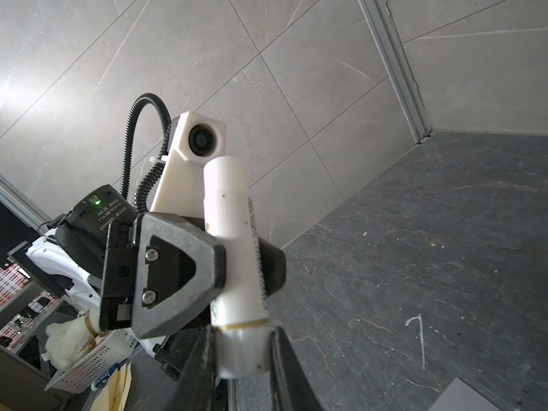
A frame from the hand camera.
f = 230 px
[request] Estimate, in the real 3D scene, the distance from the spot at x=189, y=293 to the spot at x=371, y=85.
[reply] Approximately 75.2 centimeters.
[request] Find the depth of the spot at x=504, y=98.
[reply] Approximately 52.2 centimeters.
[request] Give a pixel on a white glue stick, and its distance along the optical axis in centimeters.
[reply] x=233, y=228, 10.0 centimeters
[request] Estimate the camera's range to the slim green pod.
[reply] Not found.
